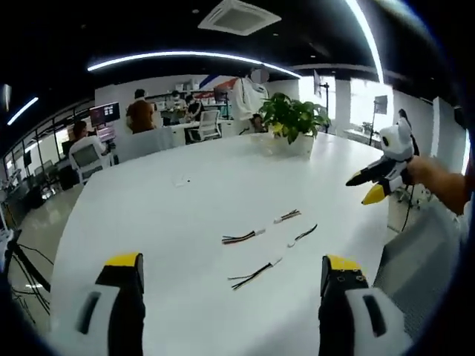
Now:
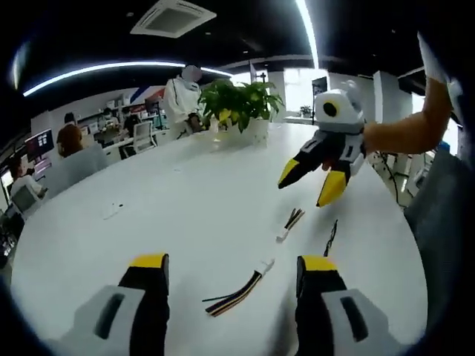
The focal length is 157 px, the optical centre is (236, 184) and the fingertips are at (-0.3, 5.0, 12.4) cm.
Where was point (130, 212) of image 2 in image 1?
[195, 187]
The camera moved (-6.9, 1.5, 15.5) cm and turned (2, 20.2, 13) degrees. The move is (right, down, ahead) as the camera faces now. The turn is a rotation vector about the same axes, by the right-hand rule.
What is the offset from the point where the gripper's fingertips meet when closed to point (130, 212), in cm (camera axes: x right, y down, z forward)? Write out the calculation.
In image 1: (195, 187)
Lens distortion: too large to triangulate
Depth ≈ 26.8 cm
Right of the camera ≈ -21.8 cm
Down from the camera ≈ 5.8 cm
From the fingertips = (right, down, depth) - fingertips = (-21.8, 5.8, 26.8) - (-0.3, 5.0, 12.4) = (-21.5, 0.8, 14.4) cm
If I closed now, would that point be between the fingertips? no
